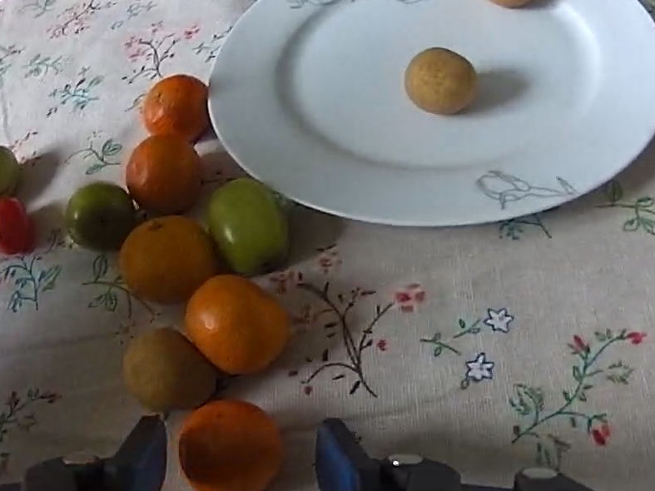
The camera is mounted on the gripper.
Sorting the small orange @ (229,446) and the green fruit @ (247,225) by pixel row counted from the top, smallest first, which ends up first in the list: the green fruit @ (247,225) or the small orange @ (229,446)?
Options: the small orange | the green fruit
the green fruit
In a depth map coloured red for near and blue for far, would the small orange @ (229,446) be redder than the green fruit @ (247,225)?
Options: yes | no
yes
